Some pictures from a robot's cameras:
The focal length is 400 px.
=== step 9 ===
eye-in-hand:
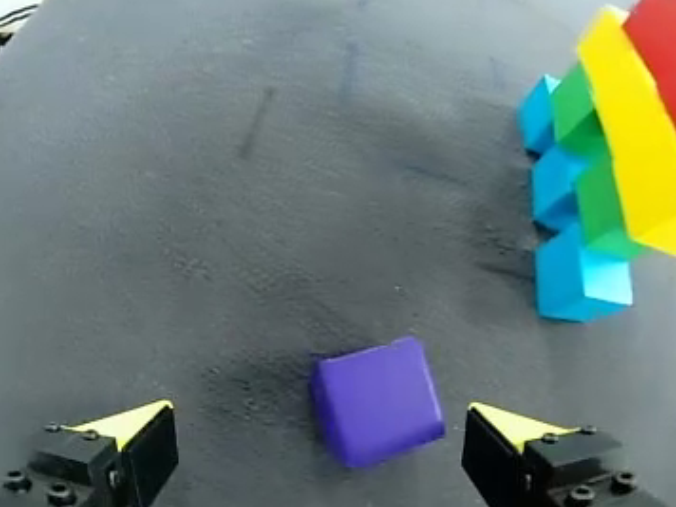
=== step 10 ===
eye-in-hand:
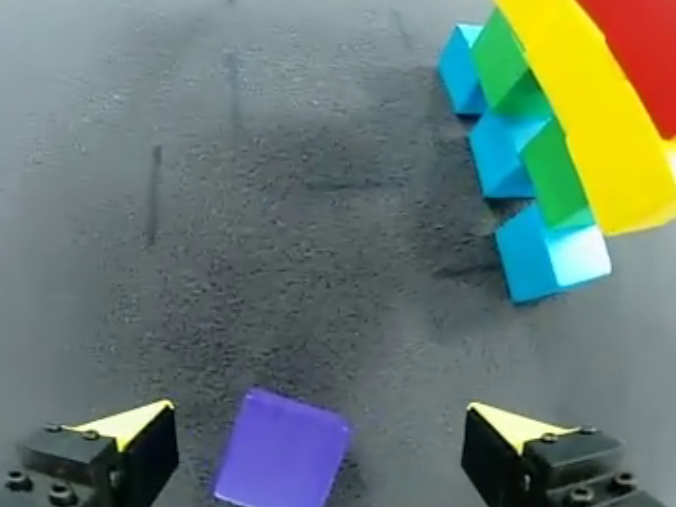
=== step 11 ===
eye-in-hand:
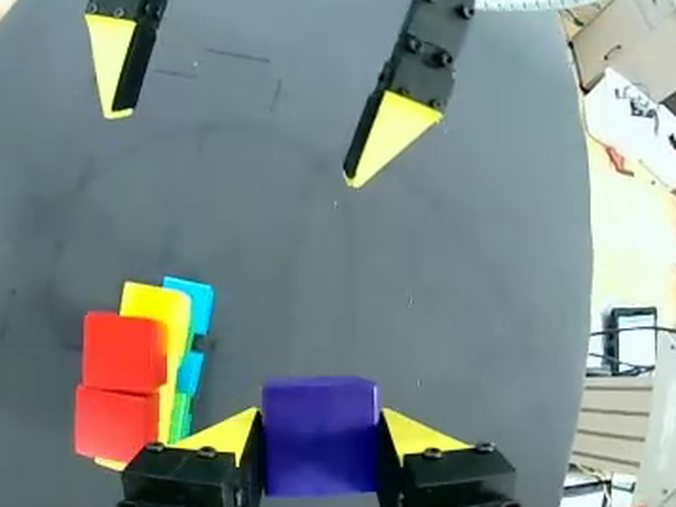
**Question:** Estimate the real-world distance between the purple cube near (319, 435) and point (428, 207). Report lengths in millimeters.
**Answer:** roughly 251 mm

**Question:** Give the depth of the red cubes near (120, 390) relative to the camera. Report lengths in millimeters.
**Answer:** 137 mm, roughly.

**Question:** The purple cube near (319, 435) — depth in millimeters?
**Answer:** Around 97 mm.

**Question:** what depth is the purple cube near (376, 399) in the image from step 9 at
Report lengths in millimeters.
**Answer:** The purple cube near (376, 399) in the image from step 9 sits about 107 mm away.

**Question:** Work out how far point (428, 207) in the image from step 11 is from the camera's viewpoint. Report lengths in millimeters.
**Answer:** It's roughly 320 mm from the lens.

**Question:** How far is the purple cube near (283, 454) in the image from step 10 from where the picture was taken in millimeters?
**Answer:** It's roughly 95 mm from the lens.

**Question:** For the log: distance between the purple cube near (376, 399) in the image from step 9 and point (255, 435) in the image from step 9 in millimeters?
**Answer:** That's roughly 45 mm.

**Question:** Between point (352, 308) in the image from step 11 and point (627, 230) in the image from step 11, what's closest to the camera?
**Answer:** It looks like point (352, 308) in the image from step 11 is nearer.

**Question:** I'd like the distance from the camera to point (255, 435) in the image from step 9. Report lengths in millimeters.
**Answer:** Somewhere near 121 mm.

